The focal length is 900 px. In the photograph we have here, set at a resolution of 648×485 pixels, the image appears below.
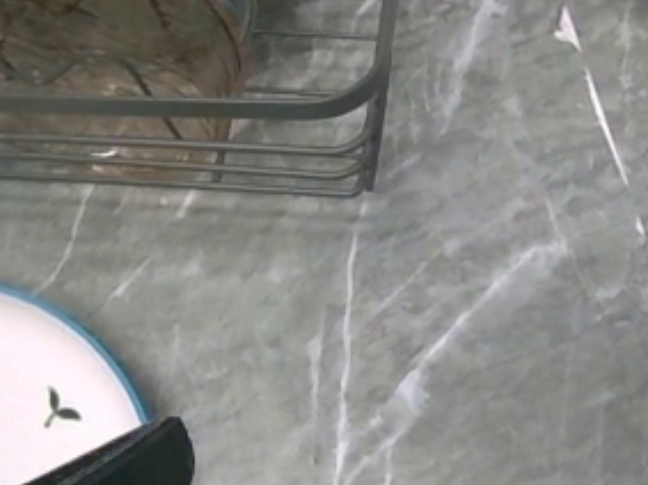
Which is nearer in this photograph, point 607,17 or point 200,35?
point 200,35

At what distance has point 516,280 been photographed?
37.3 centimetres

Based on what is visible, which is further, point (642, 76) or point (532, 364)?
point (642, 76)

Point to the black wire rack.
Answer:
(95, 152)

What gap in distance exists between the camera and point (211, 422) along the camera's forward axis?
36.9 cm

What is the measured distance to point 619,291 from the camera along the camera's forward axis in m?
0.362

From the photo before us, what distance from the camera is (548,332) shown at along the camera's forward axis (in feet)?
1.182

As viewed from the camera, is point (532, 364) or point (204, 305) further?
point (204, 305)

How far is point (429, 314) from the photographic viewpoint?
1.222 ft

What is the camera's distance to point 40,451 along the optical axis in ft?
1.204

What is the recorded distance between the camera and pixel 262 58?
1.440 ft

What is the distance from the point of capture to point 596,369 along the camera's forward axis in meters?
0.350

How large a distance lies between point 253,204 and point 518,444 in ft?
0.515

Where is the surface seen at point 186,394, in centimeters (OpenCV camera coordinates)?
(-5.5, 6.3, 37.6)

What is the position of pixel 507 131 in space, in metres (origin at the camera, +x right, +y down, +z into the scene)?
(0.083, -0.050, 0.403)

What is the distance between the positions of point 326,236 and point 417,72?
0.092m

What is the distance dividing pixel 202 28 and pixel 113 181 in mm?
95
